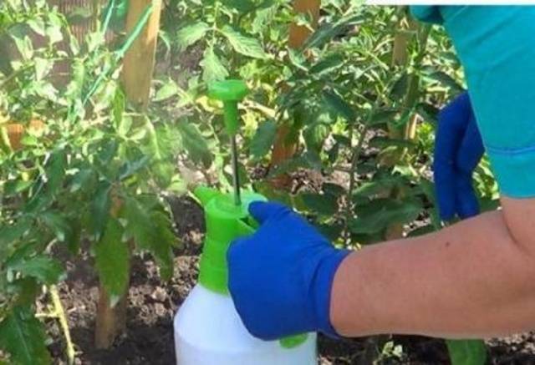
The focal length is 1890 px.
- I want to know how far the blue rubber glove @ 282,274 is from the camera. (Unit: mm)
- Roughly 1620 mm from the viewpoint.
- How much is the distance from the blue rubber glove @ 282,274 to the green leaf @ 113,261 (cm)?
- Around 44.3 cm.
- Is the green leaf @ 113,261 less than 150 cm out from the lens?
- no
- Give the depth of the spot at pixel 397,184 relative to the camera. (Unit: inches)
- It's about 82.1 in away.
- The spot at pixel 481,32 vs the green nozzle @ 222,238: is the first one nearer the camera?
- yes
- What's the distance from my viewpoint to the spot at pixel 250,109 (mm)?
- Depth: 2353 mm.
